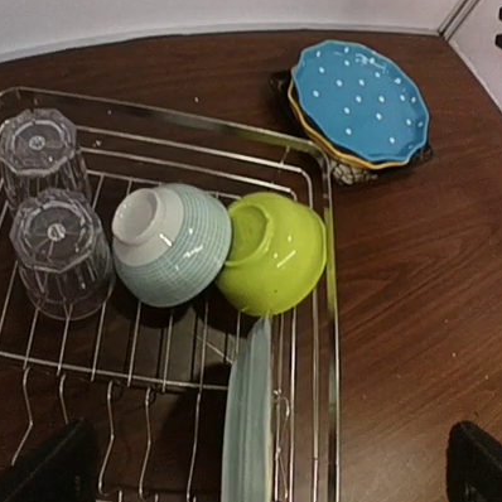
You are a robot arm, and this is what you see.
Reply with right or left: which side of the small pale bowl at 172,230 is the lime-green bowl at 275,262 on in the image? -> right
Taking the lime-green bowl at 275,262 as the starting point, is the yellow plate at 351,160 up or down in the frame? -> up
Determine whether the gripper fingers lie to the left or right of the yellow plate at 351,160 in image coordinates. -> left
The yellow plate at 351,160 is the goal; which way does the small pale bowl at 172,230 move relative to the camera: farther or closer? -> farther
